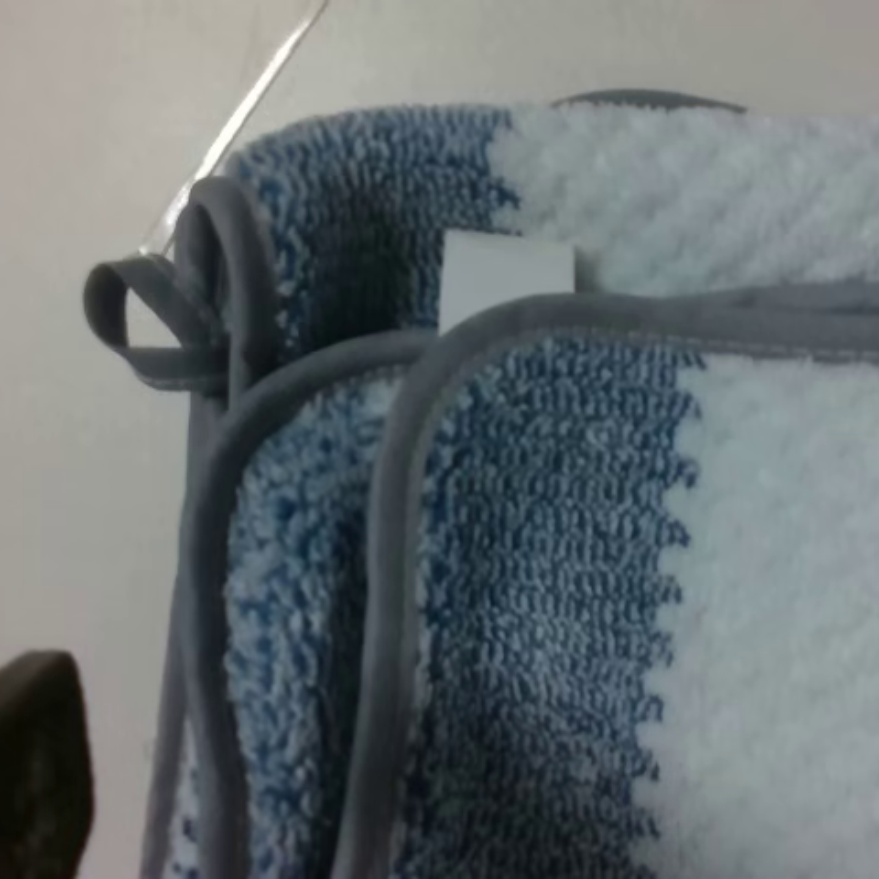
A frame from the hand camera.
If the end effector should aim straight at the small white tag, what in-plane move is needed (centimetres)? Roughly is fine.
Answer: 0 cm to the left / 3 cm up
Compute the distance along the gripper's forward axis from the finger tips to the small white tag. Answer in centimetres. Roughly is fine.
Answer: 8 cm
